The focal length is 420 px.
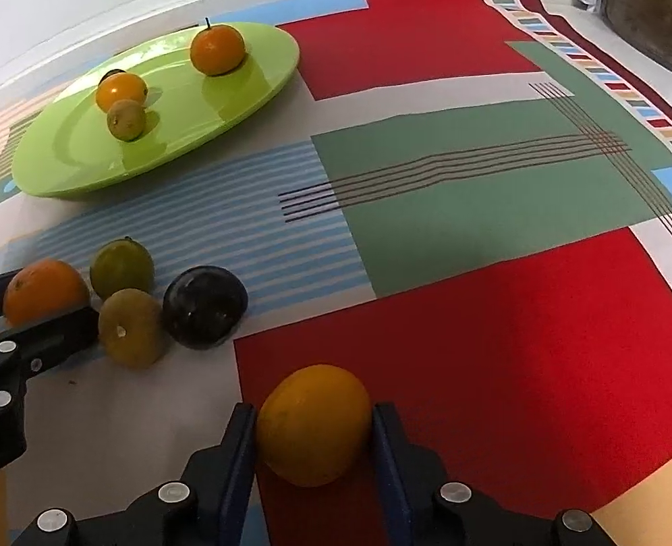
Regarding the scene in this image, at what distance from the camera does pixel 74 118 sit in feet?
0.85

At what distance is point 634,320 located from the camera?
135 millimetres

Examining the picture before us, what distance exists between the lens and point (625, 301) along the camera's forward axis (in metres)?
0.14

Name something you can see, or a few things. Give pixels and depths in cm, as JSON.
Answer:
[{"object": "yellow-orange fruit", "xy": [314, 424], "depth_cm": 9.6}]

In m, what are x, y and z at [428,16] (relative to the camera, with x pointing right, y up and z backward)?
(0.083, 0.227, -0.311)

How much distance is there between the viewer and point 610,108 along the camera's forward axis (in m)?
0.22

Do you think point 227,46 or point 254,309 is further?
point 227,46

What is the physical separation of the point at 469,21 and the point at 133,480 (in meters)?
0.40

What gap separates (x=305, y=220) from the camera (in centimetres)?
17.8

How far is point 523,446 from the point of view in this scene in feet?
0.38

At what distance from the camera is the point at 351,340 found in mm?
142

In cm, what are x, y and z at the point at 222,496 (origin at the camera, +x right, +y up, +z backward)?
(-2.2, -4.3, -7.0)

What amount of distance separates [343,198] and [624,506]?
16.7 cm

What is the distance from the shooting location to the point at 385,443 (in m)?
0.09

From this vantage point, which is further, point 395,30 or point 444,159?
point 395,30

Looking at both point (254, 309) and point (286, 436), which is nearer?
point (286, 436)

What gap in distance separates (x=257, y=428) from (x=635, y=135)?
27.2 centimetres

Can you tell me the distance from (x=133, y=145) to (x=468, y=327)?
21.3 cm
